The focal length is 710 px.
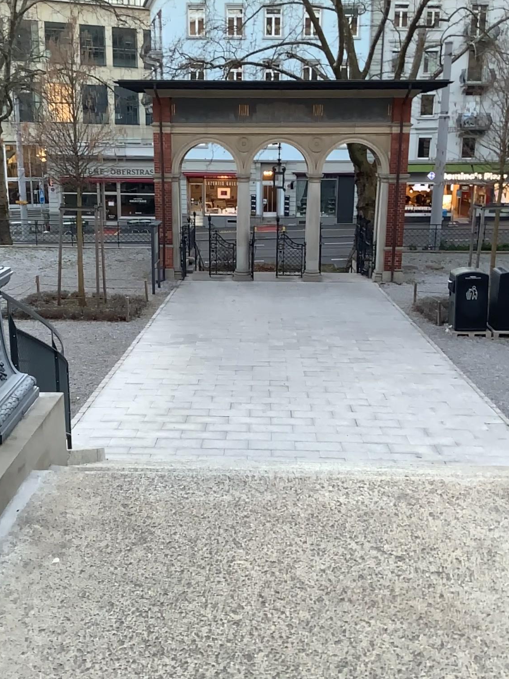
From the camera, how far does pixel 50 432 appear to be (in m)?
3.82

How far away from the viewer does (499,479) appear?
3.49 metres

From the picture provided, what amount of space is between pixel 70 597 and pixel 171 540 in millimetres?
498

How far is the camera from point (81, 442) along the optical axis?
4089 millimetres

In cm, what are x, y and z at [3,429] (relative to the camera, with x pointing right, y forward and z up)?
(-121, 344, -43)

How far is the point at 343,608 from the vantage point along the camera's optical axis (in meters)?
2.53

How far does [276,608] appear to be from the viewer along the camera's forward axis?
2.53 m

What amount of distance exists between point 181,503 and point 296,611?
0.89m

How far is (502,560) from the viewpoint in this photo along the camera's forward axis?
2823 millimetres

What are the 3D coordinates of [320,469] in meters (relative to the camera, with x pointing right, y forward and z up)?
(0.33, 3.61, -0.65)

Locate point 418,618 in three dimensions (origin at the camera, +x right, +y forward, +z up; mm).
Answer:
(553, 2488, -939)

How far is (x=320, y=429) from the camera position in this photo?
4.40m

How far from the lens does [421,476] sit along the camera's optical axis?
139 inches

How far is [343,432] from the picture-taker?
14.3ft
